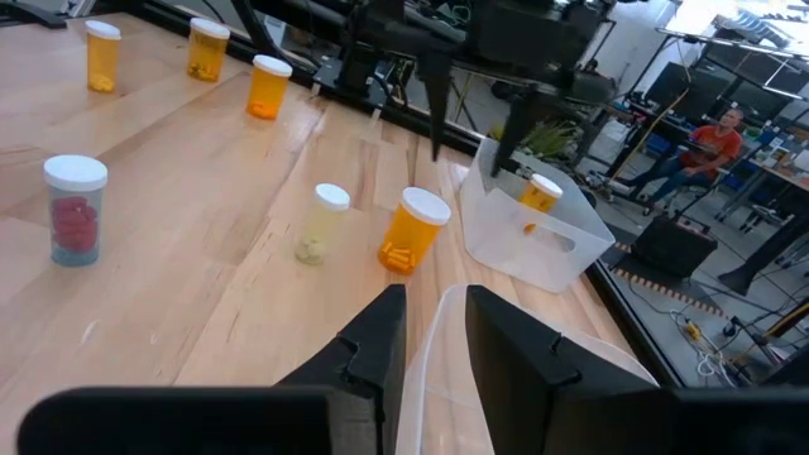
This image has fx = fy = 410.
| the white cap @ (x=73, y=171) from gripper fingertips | 21.7 cm |
